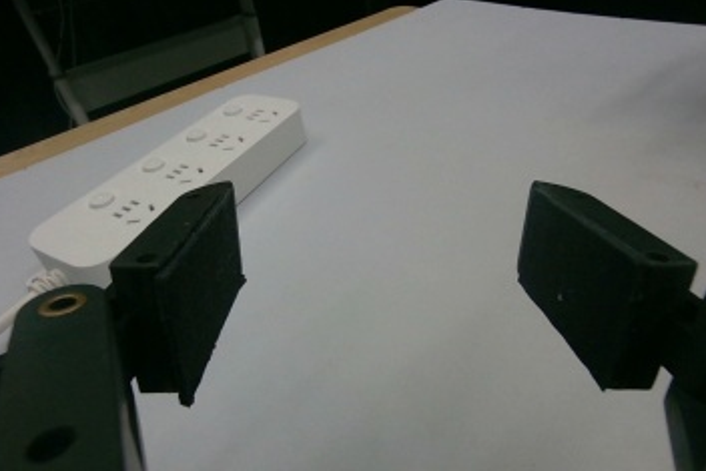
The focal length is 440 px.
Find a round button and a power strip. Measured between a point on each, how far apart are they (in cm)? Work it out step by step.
Round button: pixel (101, 199), depth ≈ 26.3 cm
Power strip: pixel (237, 145), depth ≈ 30.4 cm
Difference across the image ≈ 8.3 cm
Depth difference = 30.4 - 26.3 = 4.1 cm
Total distance = sqrt(difference across the image^2 + depth difference^2) = sqrt(8.3^2 + 4.1^2) = 9.3 cm
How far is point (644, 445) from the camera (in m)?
0.159
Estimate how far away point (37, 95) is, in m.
1.408
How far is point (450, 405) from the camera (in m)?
0.178
